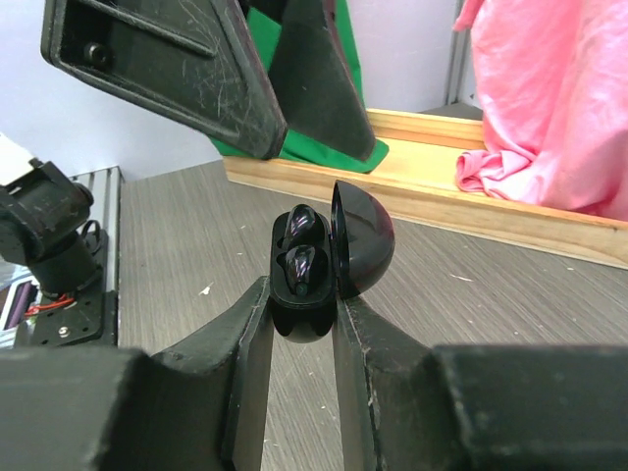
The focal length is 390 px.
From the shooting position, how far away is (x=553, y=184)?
431 mm

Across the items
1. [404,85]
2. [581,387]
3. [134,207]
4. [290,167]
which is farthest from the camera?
[404,85]

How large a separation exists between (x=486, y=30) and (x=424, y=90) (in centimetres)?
32.8

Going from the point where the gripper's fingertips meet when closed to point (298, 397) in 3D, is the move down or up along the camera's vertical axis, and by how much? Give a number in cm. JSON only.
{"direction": "down", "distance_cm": 12.1}

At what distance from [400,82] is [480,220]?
458 mm

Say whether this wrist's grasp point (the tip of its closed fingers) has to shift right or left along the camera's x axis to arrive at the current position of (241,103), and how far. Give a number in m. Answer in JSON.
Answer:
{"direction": "left", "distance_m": 0.018}

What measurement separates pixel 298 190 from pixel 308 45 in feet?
1.238

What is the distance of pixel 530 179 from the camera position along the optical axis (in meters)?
0.494

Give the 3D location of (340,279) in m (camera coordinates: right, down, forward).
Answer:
(0.009, 0.011, 0.111)

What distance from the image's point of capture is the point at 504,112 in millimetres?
555

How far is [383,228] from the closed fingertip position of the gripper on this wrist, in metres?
0.048

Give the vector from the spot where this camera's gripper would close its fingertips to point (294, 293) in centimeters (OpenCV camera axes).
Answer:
(-0.2, -0.2, -3.7)

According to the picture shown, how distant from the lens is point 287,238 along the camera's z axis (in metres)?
0.128

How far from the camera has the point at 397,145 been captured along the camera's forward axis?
2.204 feet

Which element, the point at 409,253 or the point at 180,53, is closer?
the point at 180,53

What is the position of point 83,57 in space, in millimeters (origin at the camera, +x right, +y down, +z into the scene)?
(-75, -61, 127)

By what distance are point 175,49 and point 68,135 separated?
2.145ft

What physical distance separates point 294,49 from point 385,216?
13.2cm

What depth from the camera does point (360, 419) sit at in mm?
61

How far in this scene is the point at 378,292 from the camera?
425 millimetres

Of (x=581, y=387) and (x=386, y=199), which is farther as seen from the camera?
(x=386, y=199)

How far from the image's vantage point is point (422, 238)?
0.487 meters

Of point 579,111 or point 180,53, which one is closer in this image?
point 180,53

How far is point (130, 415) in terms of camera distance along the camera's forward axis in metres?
0.040

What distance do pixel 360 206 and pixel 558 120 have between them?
0.491 m

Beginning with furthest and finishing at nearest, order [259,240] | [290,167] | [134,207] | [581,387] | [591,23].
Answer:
[134,207] → [290,167] → [259,240] → [591,23] → [581,387]

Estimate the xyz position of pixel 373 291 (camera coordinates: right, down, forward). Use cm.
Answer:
(7.1, 5.7, 42.5)
